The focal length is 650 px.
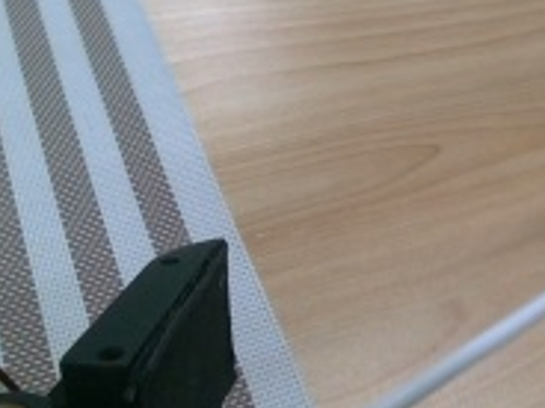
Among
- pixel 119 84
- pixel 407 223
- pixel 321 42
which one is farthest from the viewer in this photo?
pixel 321 42

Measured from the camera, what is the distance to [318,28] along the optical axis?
0.27m

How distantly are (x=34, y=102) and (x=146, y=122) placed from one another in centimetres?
3.8

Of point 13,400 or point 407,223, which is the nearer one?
point 13,400

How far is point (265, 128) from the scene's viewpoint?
0.768ft

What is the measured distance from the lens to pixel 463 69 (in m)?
0.26

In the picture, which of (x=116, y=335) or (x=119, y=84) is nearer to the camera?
(x=116, y=335)

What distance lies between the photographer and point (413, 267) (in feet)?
0.66

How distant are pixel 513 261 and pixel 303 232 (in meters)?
0.07

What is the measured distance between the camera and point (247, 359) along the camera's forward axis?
0.591ft

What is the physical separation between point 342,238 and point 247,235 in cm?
3.0

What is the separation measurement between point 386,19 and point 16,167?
156mm

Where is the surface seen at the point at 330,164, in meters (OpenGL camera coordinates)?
(0.021, 0.014, -0.225)

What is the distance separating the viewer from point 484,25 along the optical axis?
0.28m

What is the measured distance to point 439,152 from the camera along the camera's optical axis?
0.23 meters

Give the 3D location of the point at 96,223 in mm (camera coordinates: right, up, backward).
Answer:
(-52, -6, -207)

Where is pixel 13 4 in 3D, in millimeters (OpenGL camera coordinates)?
(-96, 75, -268)

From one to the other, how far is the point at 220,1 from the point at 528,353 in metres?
0.19

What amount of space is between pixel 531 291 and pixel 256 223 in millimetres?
91

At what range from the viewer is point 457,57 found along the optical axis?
26.3 cm

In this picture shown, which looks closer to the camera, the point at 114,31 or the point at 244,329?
the point at 244,329

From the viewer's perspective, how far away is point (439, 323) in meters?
0.19

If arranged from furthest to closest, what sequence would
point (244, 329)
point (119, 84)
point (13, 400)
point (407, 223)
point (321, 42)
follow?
point (321, 42) → point (119, 84) → point (407, 223) → point (244, 329) → point (13, 400)
